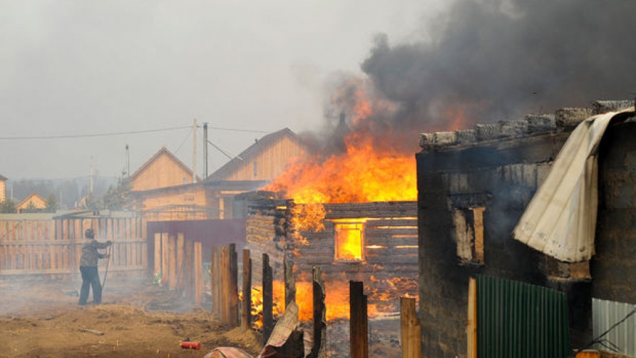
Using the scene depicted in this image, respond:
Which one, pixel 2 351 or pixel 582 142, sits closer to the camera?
pixel 582 142

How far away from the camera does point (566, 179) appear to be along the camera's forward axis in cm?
700

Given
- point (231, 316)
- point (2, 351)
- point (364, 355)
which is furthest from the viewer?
point (231, 316)

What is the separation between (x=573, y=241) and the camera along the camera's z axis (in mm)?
6930

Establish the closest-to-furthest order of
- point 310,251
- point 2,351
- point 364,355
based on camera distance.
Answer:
1. point 364,355
2. point 2,351
3. point 310,251

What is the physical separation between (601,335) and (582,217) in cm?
136

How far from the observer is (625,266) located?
711cm

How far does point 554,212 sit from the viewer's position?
7008 mm

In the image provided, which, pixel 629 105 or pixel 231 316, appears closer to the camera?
pixel 629 105

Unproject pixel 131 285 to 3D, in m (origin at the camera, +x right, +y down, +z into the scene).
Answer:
(-7.27, 4.15, 24.09)

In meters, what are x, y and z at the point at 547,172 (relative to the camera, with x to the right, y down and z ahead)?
(3.08, -0.09, 8.28)

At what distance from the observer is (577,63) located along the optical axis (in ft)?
70.8

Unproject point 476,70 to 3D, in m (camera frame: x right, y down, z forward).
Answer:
(5.97, -4.11, 23.28)

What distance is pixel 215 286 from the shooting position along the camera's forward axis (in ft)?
51.5

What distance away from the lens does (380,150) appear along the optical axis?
2177 cm

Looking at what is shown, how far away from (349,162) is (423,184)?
31.0 feet

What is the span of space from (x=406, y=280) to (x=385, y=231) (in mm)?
1511

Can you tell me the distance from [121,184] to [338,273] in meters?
42.7

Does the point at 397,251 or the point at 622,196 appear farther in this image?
the point at 397,251

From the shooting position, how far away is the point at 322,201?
18.8 meters

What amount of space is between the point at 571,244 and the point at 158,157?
55.1 meters

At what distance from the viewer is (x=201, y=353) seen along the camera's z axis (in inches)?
473

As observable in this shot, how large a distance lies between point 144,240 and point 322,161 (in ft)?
27.7
